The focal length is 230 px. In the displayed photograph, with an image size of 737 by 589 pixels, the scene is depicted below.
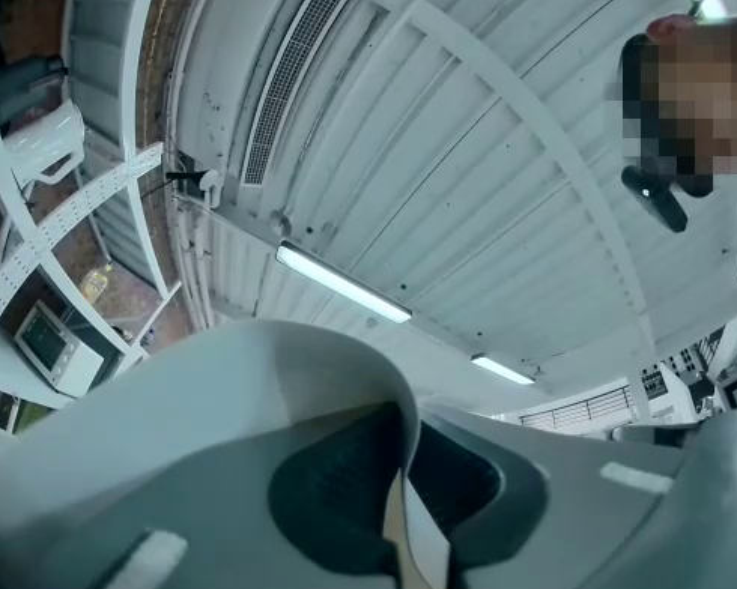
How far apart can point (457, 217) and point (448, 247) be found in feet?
0.927

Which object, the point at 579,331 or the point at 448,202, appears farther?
the point at 579,331

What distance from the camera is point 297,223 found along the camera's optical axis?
6.342 ft

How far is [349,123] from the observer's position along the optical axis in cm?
125.8

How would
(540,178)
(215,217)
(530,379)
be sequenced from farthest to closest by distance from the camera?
(530,379), (215,217), (540,178)

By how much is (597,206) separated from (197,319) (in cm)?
483.8

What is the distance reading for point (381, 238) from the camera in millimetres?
1851

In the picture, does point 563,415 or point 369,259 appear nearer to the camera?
point 369,259

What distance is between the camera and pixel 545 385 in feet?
10.428

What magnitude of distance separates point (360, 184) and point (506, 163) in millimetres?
1005

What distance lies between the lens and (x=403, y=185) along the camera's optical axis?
4.862ft

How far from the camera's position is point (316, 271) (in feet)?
5.660

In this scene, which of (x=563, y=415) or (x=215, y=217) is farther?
(x=563, y=415)

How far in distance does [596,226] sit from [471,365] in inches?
99.54

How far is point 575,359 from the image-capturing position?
2.471m

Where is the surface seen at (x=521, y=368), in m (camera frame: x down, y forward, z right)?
(1.110, 2.778, 2.207)

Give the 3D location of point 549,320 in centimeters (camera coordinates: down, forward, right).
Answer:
(30.1, 206.8, 202.6)

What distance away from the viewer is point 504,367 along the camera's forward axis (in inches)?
89.46

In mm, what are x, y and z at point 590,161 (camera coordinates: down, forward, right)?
(-899, 942, 1420)

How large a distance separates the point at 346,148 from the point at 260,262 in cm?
163.2

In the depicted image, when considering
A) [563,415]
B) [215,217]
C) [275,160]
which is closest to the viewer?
[275,160]

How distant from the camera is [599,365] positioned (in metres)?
2.458

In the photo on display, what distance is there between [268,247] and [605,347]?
4332mm
